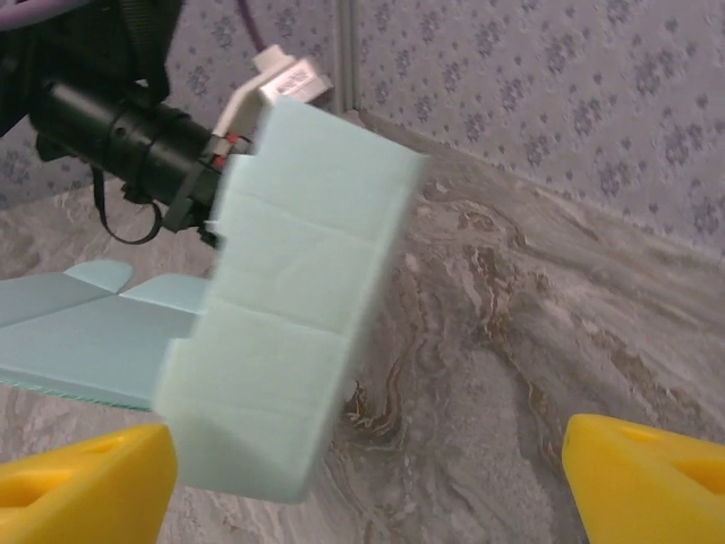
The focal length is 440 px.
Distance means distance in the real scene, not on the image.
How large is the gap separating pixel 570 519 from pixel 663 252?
35.3 centimetres

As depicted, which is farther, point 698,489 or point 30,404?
point 30,404

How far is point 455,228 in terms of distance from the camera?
1.783ft

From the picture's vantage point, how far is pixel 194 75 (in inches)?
27.83

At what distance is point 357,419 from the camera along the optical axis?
339 millimetres

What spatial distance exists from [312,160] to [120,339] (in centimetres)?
15.7

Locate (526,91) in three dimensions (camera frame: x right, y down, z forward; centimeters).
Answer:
(22.7, -25.4, 61.5)

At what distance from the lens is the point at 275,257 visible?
0.103 meters

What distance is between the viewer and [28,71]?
0.243m

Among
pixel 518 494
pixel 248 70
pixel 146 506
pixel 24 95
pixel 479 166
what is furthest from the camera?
pixel 248 70

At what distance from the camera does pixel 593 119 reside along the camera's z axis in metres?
0.560

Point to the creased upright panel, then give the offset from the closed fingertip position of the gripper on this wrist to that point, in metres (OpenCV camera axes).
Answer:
[295,306], offset (-0.018, -0.027, 0.013)

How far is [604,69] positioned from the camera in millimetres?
526

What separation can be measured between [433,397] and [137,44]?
30.8cm

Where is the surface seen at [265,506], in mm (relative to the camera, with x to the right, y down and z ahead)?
(-65, 154, 289)

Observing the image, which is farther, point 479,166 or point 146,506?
point 479,166

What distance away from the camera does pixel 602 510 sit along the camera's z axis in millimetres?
81

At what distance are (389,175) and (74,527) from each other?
88 mm
